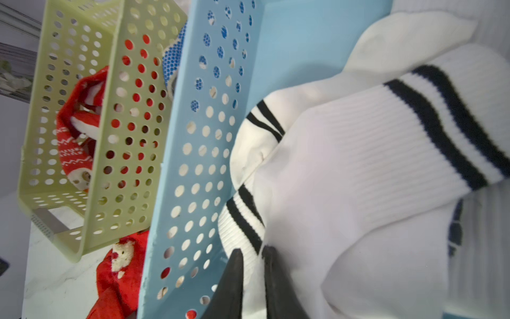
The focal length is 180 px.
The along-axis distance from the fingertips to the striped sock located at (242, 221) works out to 46 mm.
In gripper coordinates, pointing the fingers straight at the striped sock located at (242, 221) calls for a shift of 9 mm to the left and 22 mm down.
